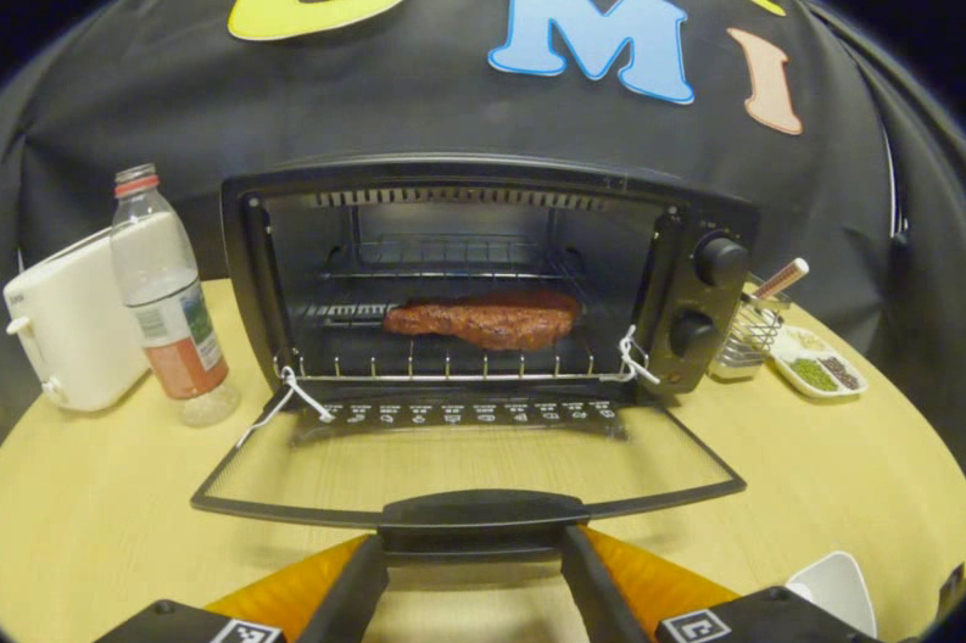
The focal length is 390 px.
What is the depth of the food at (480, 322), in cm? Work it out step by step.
True size ≈ 14.7 cm
Edges: (384, 328), (577, 317)
Size in the image = sqrt((577 - 384)^2 + (328 - 317)^2) = 193 px
Distance = focal length * true size / size in the image = 390 * 14.7 / 193 = 29.7 cm
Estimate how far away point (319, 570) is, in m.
0.106
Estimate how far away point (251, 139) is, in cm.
40.8
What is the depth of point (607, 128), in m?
0.455
